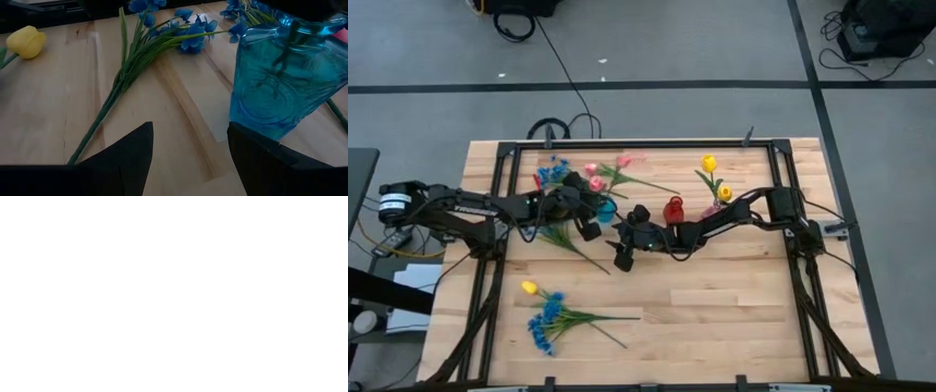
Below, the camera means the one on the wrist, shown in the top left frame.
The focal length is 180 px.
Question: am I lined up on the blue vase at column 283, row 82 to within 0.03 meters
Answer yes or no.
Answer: No.

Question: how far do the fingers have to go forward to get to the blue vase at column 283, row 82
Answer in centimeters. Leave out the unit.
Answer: 1.0

